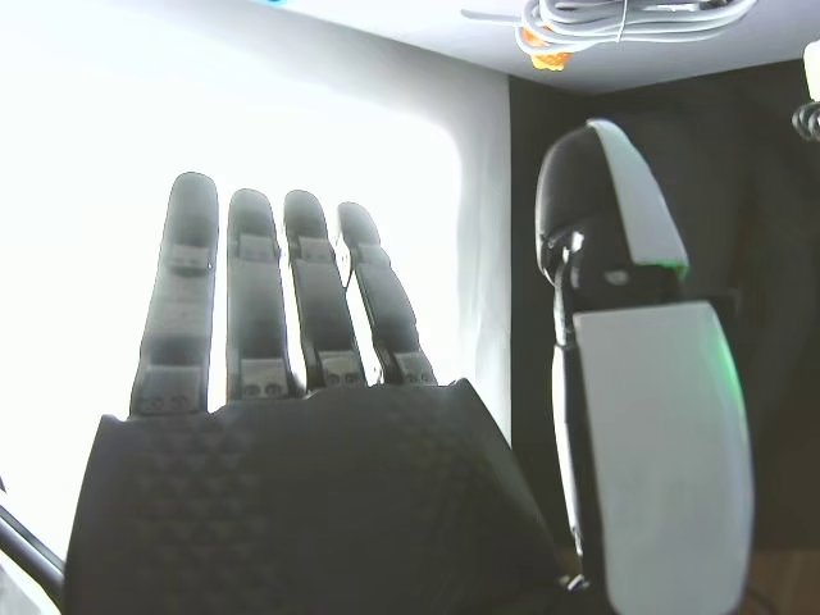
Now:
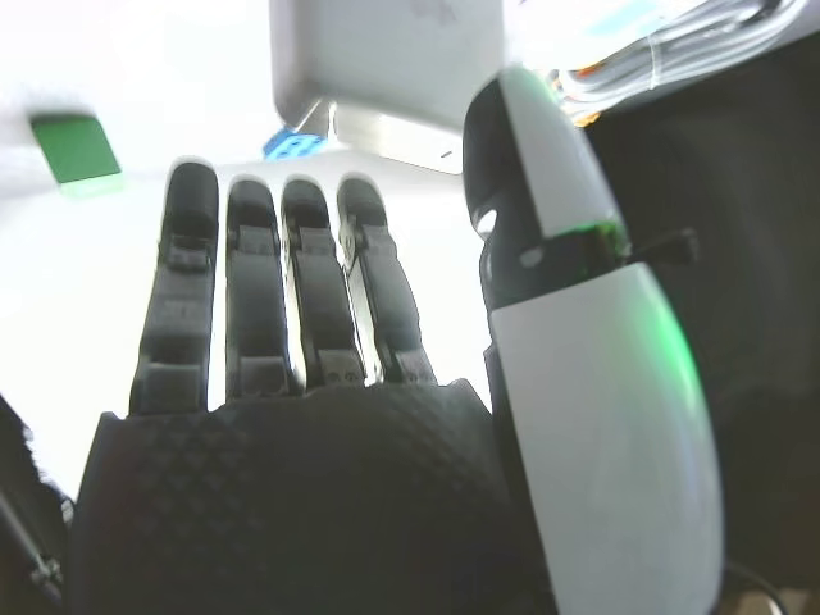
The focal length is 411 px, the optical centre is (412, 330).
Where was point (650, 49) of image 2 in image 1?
[623, 4]
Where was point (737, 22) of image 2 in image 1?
[699, 3]
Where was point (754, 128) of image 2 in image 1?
[695, 139]
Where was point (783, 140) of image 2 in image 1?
[715, 156]
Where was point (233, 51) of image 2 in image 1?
out of view
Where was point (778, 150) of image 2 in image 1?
[709, 164]
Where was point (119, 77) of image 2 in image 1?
out of view
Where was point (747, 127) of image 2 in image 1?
[690, 136]
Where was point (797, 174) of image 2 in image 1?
[718, 189]
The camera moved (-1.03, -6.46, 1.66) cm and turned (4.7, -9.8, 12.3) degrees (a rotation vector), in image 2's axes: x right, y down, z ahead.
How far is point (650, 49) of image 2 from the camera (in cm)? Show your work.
In image 1: (623, 4)
Lens distortion: too large to triangulate
Depth by eye ≈ 27.5 cm
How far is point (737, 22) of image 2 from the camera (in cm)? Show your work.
In image 1: (699, 3)
Lens distortion: too large to triangulate
Depth by eye ≈ 26.6 cm
